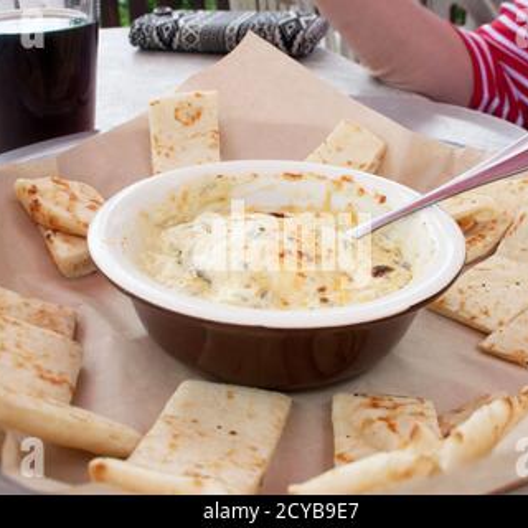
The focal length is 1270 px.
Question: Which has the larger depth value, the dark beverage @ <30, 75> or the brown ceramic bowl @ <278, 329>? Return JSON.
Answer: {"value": "dark beverage"}

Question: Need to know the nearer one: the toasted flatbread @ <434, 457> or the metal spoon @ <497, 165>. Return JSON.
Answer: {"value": "toasted flatbread"}

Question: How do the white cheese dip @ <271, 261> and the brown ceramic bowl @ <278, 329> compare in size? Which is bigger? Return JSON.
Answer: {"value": "brown ceramic bowl"}

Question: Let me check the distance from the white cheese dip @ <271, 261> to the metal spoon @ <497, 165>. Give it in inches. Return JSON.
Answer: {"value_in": 4.7}

